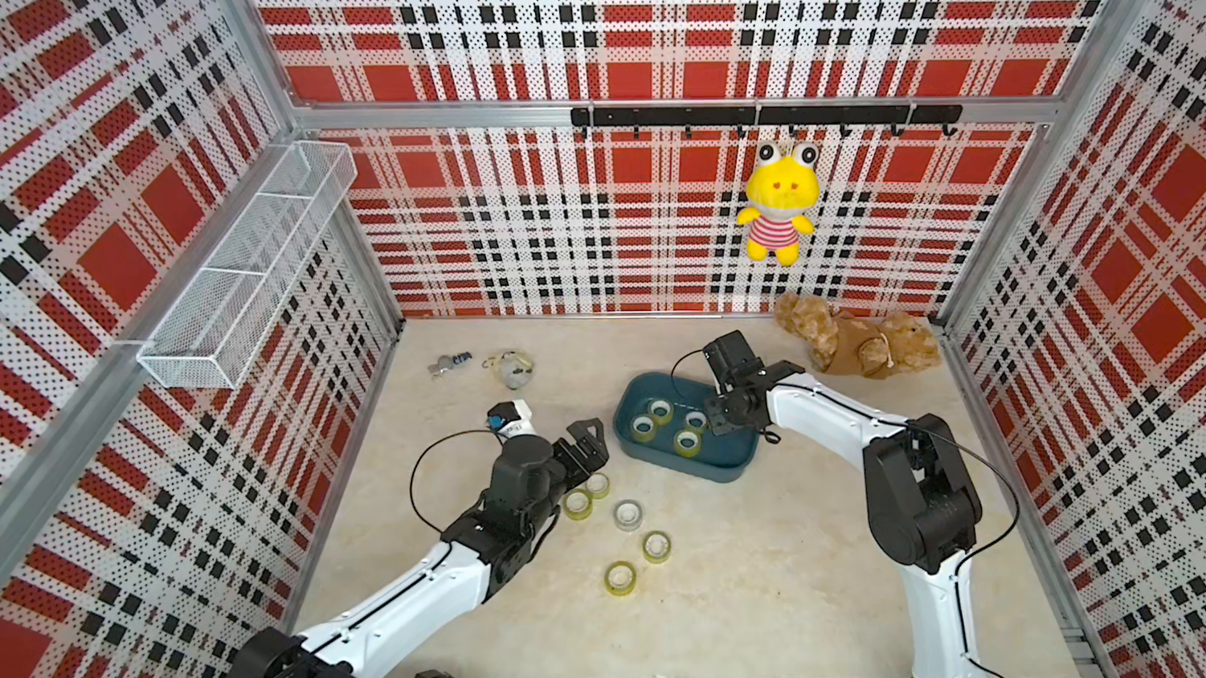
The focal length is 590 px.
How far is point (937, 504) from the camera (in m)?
0.57
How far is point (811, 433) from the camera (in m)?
0.69
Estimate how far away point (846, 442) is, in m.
0.63
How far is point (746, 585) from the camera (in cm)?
88.9
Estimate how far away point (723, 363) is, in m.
0.83
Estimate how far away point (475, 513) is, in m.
0.67
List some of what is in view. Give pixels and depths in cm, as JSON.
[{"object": "yellow tape roll", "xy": [619, 579], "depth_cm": 89.0}, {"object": "clear tape roll", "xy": [627, 514], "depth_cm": 95.3}, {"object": "brown plush bear toy", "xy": [836, 345], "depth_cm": 107.9}, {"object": "small metal blue keychain", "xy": [445, 364], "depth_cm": 114.5}]
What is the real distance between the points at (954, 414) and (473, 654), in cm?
91.8
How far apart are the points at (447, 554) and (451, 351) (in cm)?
68.1
